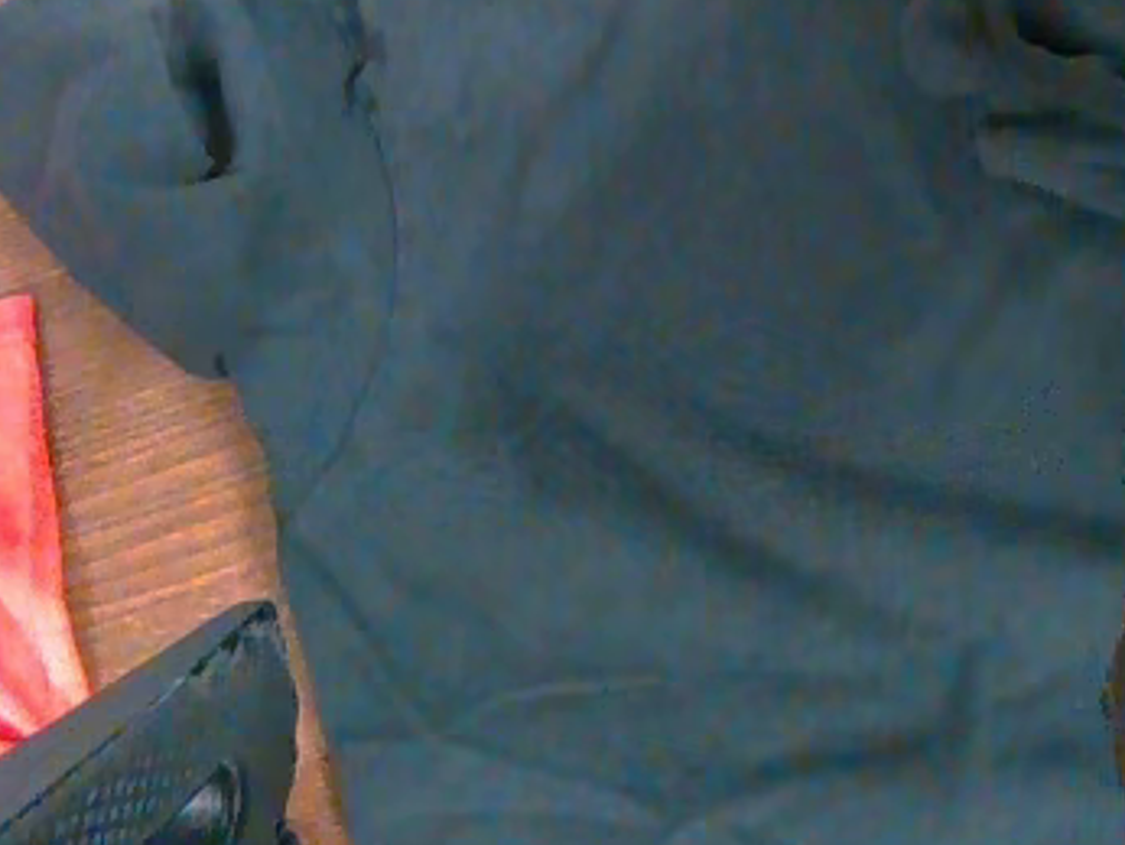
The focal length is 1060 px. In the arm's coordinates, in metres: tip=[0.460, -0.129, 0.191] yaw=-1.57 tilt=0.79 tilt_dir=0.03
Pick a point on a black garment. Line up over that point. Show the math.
Black garment: pixel (840, 199)
Spot straight below the gripper: (724, 653)
Gap right in the image ≈ 0.034 m
Gap up in the image ≈ 0.130 m
Image right, in the arm's axes = (cos(yaw), sin(yaw)) = (cos(-1.57), sin(-1.57)) = (0.001, -1.000)
Image up, in the arm's axes = (-sin(yaw), cos(yaw)) = (1.000, 0.001)
Move = gap right × image right + gap up × image up = 0.034 × (0.001, -1.000) + 0.130 × (1.000, 0.001) = (0.130, -0.034) m
Target = tip + move = (0.460, -0.129) + (0.130, -0.034) = (0.590, -0.163) m
Distance to move = √(0.130² + (-0.034)²) = 0.134 m
Lined up before moving (within 0.02 m)? 0.134 ≥ 0.02, so no
